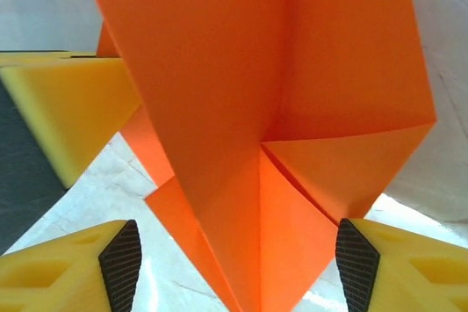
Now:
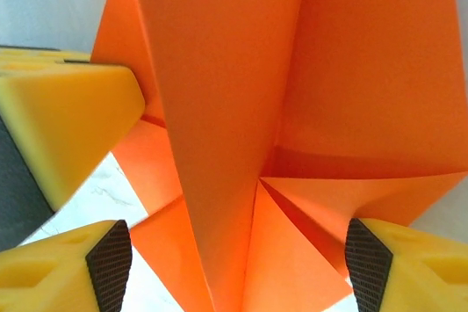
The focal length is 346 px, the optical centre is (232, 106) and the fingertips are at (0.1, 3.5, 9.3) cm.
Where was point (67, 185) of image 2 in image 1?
[77, 164]
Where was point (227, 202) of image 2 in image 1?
[224, 174]
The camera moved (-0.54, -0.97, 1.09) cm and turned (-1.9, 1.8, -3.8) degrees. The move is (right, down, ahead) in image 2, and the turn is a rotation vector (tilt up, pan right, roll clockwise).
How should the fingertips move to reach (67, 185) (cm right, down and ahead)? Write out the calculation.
Match in image 1: (77, 164)
Lens distortion: small
Corrected for the turn = (77, 164) rotated by (1.9, -1.8, 3.8) degrees = (61, 142)
Shift in y = 142 − 185 = -43 px
Pixels from centre = 142 − 106 = 36 px
Depth = (focal length × move down − pixels from centre × move ahead) / shift = (346 × (-0.97) − 36 × 1.09) / (-43) = (-335.62 − 39.24) / (-43) = -374.86 / (-43) = 8.7 cm
Right of the camera = (x − centre x) × depth / focal length = (67 − 232) × 8.7 / 346 = -4.1 cm
Down from the camera = (y − centre y) × depth / focal length = (185 − 106) × 8.7 / 346 = 2.0 cm
From the fingertips = (right, down, depth) − fingertips = (-4.1, 2.0, 8.7) − (0.1, 3.5, 9.3) = (-4.2, -1.5, -0.6) cm
Between the fingers? maybe
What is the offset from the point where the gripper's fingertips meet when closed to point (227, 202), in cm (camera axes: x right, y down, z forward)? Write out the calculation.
Match in image 1: (224, 174)
Lens distortion: small
Corrected for the turn = (224, 174) rotated by (1.9, -1.8, 3.8) degrees = (209, 161)
Shift in y = 161 − 202 = -41 px
Pixels from centre = 161 − 106 = 55 px
Depth = (focal length × move down − pixels from centre × move ahead) / shift = (346 × (-0.97) − 55 × 1.09) / (-41) = (-335.62 − 59.95) / (-41) = -395.57 / (-41) = 9.6 cm
Right of the camera = (x − centre x) × depth / focal length = (227 − 232) × 9.6 / 346 = -0.1 cm
Down from the camera = (y − centre y) × depth / focal length = (202 − 106) × 9.6 / 346 = 2.7 cm
From the fingertips = (right, down, depth) − fingertips = (-0.1, 2.7, 9.6) − (0.1, 3.5, 9.3) = (-0.2, -0.8, 0.3) cm
Between the fingers? maybe
